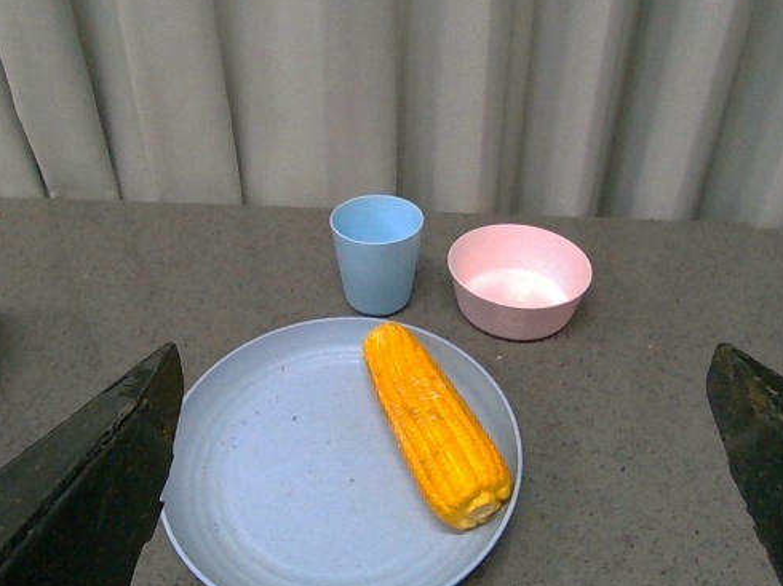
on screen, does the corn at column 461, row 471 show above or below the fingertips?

below

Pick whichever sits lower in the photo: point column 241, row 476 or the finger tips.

point column 241, row 476

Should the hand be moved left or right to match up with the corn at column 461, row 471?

right

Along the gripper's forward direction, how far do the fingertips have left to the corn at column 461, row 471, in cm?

16.2 cm

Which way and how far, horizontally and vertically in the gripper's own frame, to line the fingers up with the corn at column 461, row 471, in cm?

right by 3.6 cm, down by 23.4 cm

